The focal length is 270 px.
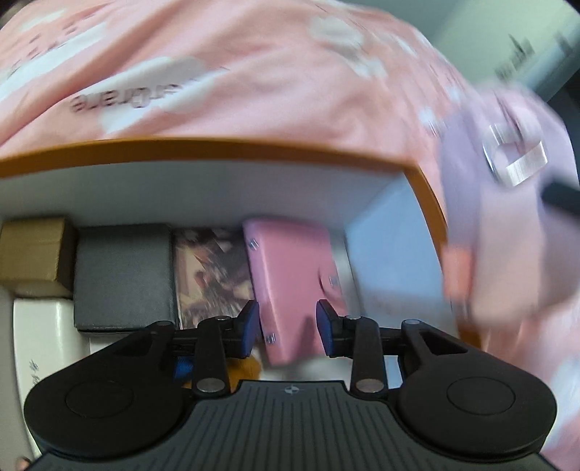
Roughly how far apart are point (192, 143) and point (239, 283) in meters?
0.10

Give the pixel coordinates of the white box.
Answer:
[40,340]

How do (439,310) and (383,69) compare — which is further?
(383,69)

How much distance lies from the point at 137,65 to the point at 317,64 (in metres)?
0.21

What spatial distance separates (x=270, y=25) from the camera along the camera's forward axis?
26.7 centimetres

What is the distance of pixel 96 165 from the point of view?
106mm

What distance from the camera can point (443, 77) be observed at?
0.62 m

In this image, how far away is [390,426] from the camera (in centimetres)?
4.6

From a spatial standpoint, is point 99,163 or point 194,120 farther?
point 194,120

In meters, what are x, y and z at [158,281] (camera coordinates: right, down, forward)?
(-0.083, 0.023, 0.157)

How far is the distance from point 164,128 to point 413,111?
1.417ft

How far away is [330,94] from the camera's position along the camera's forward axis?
0.909 ft

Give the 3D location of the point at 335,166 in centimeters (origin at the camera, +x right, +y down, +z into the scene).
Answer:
(2.7, -4.6, 15.4)

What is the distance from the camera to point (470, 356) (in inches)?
2.51

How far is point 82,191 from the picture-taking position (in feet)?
0.39

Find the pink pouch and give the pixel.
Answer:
(508, 203)

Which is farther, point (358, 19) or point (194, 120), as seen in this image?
point (358, 19)

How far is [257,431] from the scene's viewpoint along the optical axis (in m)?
0.05

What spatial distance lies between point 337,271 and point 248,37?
0.29 m
